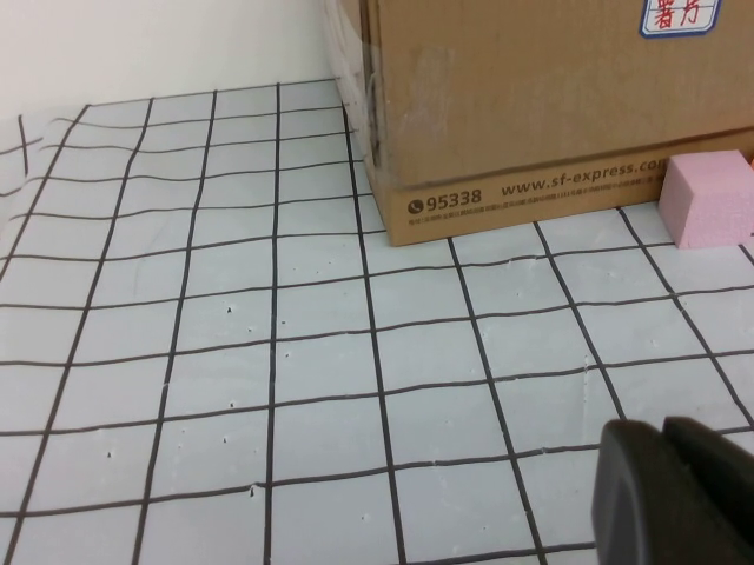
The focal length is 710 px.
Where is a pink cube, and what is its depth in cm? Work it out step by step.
Pixel: (712, 199)
Edges: (704, 151), (709, 247)
Apparent span = √((709 − 704)² + (247 − 151)²) = 96 px
Physical span ≈ 5.0 cm
Depth = focal length × physical span ÷ apparent span = 710 × 5.0 ÷ 96 = 37.0 cm
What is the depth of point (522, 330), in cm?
34.6
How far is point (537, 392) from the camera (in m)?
0.318
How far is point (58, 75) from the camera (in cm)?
54.4
